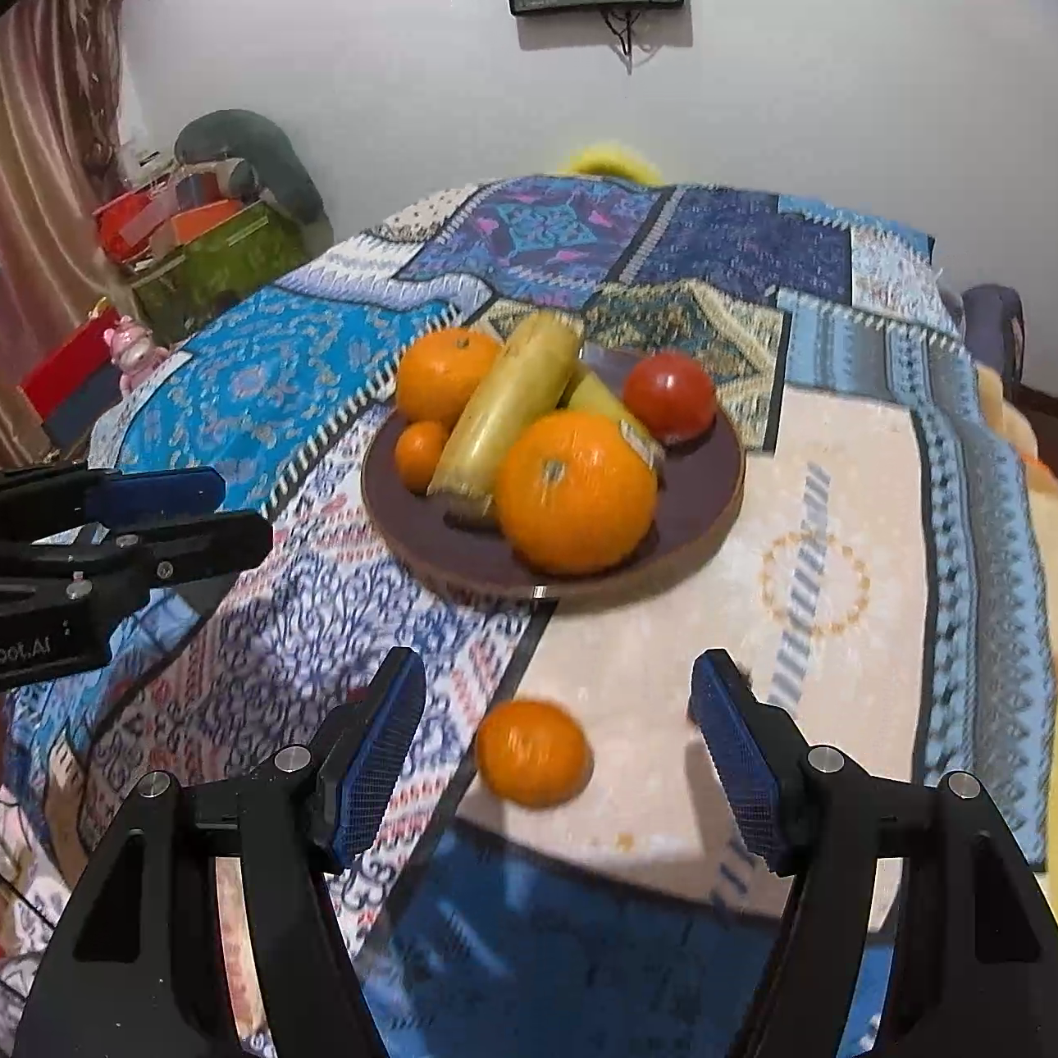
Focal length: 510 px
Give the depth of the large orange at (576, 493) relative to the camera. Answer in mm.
Roughly 175 millimetres from the viewpoint.
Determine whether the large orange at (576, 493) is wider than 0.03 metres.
Yes
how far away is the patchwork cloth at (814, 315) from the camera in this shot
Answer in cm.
34.8 centimetres from the camera.
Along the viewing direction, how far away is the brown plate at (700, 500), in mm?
Approximately 223 millimetres.
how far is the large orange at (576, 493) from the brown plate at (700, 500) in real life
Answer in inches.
They're about 2.9 inches apart.
